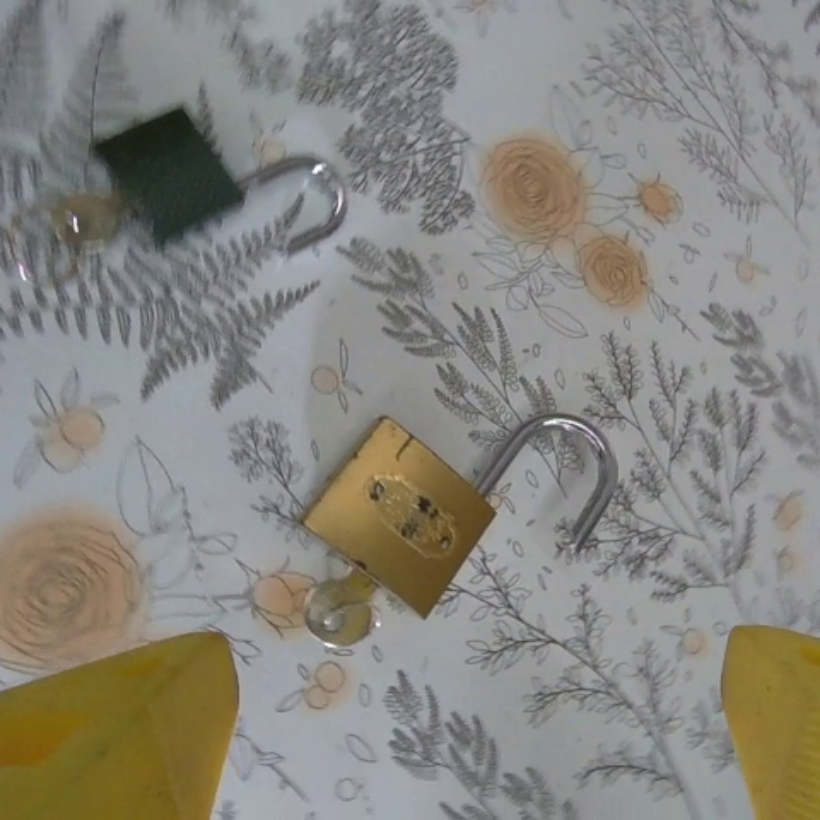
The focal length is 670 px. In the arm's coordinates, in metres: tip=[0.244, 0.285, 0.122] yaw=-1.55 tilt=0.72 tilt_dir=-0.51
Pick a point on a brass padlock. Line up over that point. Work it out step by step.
Brass padlock: at (400, 513)
Going straight down, the gripper lands at: (326, 595)
Offset right in the picture ~ 0.018 m
Offset up in the picture ~ 0.023 m
Picture right, in the arm's axes = (cos(yaw), sin(yaw)) = (cos(-1.55), sin(-1.55)) = (0.021, -1.000)
Picture up, in the arm's axes = (-sin(yaw), cos(yaw)) = (1.000, 0.021)
Move = offset right * picture right + offset up * picture up = 0.018 * (0.021, -1.000) + 0.023 * (1.000, 0.021) = (0.023, -0.018) m
Target = tip + move = (0.244, 0.285) + (0.023, -0.018) = (0.267, 0.267) m
Length of the move = sqrt(0.023**2 + (-0.018)**2) = 0.029 m
Lined up before moving (within 0.02 m)? 0.029 >= 0.02, so no
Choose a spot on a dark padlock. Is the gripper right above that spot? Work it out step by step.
Dark padlock: at (169, 168)
Going straight down, the gripper lands at: (326, 595)
Offset right in the picture ~ -0.047 m
Offset up in the picture ~ 0.117 m
Picture right, in the arm's axes = (cos(yaw), sin(yaw)) = (cos(-1.55), sin(-1.55)) = (0.021, -1.000)
Picture up, in the arm's axes = (-sin(yaw), cos(yaw)) = (1.000, 0.021)
Move = offset right * picture right + offset up * picture up = -0.047 * (0.021, -1.000) + 0.117 * (1.000, 0.021) = (0.116, 0.049) m
Target = tip + move = (0.244, 0.285) + (0.116, 0.049) = (0.360, 0.334) m
Length of the move = sqrt(0.116**2 + 0.049**2) = 0.126 m
Lined up (within 0.02 m)? 0.126 >= 0.02, so no
